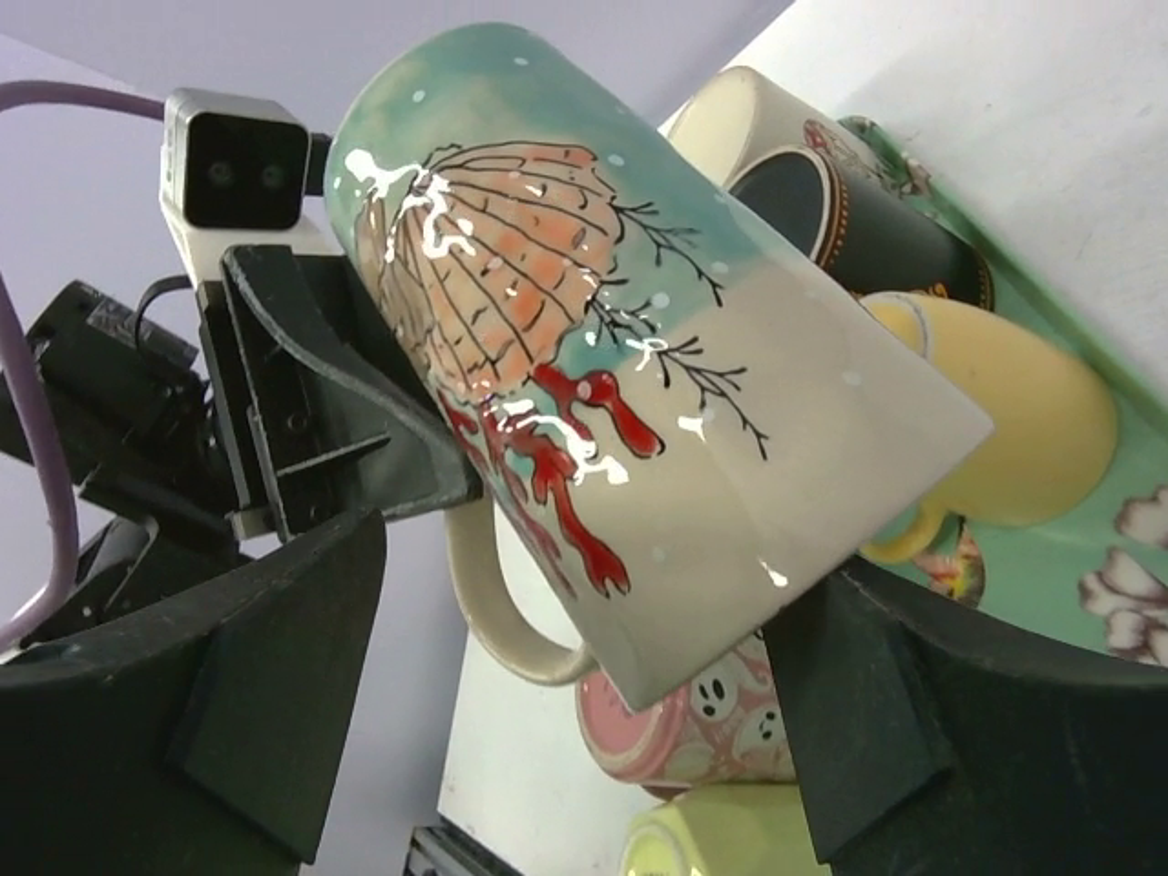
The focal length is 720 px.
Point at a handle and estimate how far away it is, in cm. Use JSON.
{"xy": [541, 661], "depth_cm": 19.3}
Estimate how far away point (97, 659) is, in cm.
7.1
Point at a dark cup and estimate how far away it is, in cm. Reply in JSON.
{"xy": [865, 238], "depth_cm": 30.2}
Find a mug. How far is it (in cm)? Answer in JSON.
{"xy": [690, 424], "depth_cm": 11.3}
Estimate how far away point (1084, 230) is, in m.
0.316
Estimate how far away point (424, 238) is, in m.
0.144
